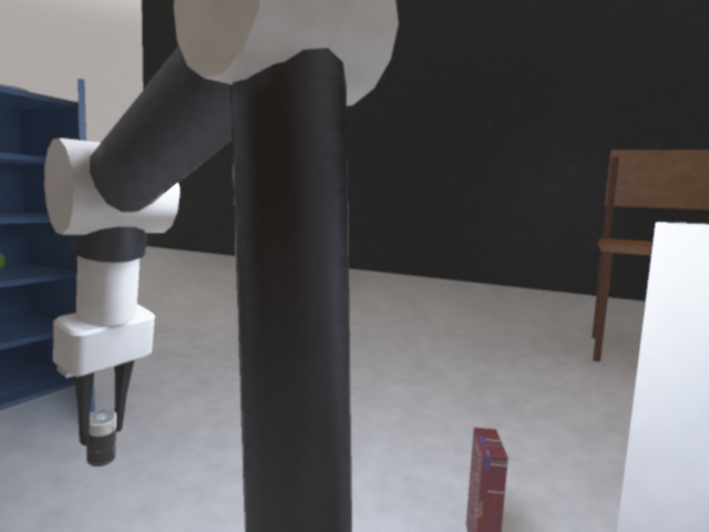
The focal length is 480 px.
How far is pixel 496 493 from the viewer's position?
0.775m

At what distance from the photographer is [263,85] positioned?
27.3 cm

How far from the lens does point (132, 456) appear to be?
107.0 centimetres

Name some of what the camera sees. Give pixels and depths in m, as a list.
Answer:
- box (486, 482): 0.774 m
- battery (102, 438): 0.585 m

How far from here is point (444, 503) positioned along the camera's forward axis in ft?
3.111

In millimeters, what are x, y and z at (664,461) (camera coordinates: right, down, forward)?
(308, 194, 479)

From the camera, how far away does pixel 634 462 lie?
507mm

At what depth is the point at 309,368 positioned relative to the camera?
0.939 ft

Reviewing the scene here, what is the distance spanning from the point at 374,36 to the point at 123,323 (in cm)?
42.0

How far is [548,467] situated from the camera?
109.9cm

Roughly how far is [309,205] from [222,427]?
3.561 ft

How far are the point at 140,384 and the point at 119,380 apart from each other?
3.193 ft

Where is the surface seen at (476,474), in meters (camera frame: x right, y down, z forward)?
(0.205, 0.350, 0.808)

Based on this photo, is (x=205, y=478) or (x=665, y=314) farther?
(x=205, y=478)

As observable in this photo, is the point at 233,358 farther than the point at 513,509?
Yes

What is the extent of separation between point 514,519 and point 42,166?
5.120ft

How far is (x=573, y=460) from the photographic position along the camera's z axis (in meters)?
1.133

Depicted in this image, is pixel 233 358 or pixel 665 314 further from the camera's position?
pixel 233 358
